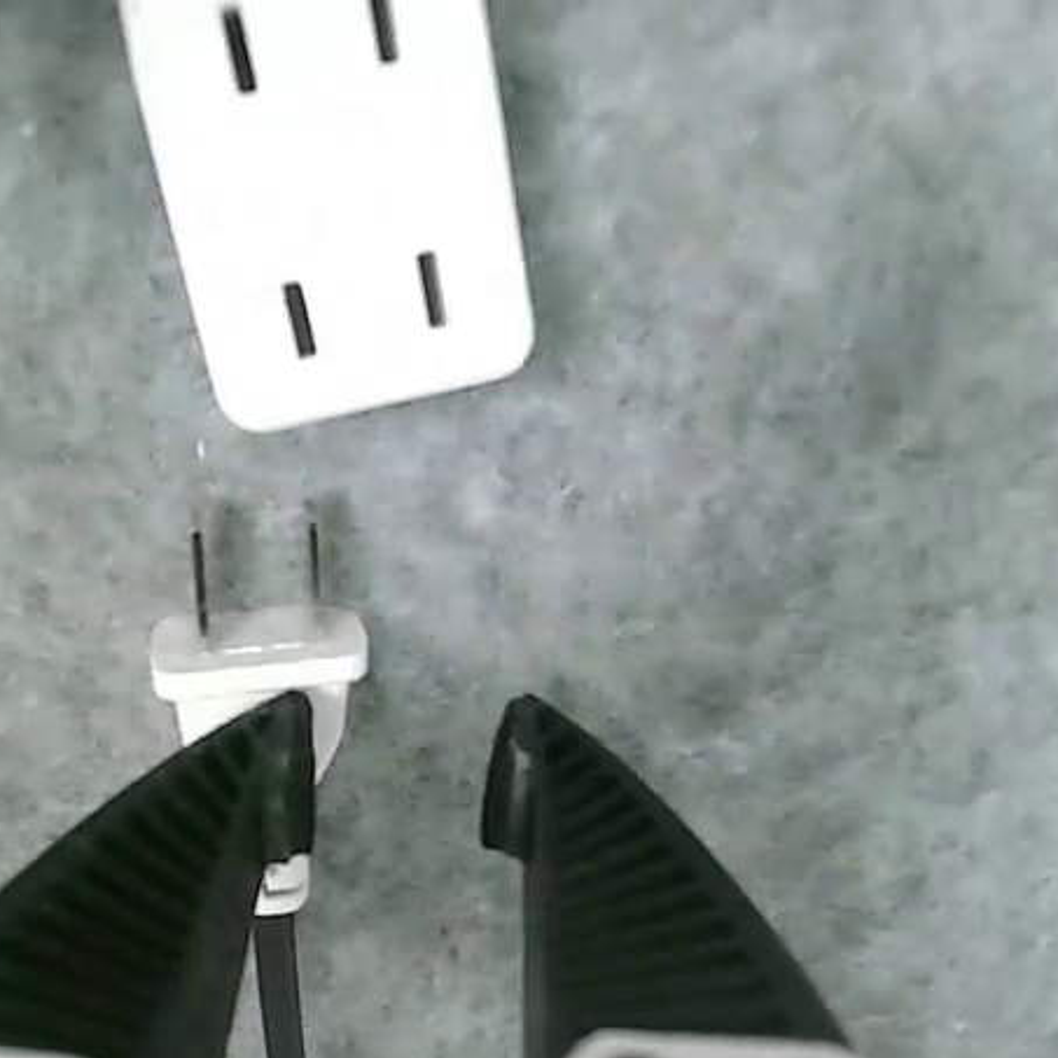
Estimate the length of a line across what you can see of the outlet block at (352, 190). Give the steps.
Actual size: about 3.1 cm
Edge pixels: (168, 220), (510, 166)
Size in the image = sqrt((510 - 168)^2 + (220 - 166)^2) = 346 px
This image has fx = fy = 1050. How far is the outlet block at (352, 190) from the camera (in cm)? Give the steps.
Distance from the camera = focal length * actual size / size in the image = 1050 * 3.1 / 346 = 9.4 cm
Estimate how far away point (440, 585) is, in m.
0.126
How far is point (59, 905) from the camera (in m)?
0.093
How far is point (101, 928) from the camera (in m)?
0.091
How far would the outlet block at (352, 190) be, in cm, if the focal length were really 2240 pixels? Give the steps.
Distance from the camera = focal length * actual size / size in the image = 2240 * 3.1 / 346 = 20.1 cm
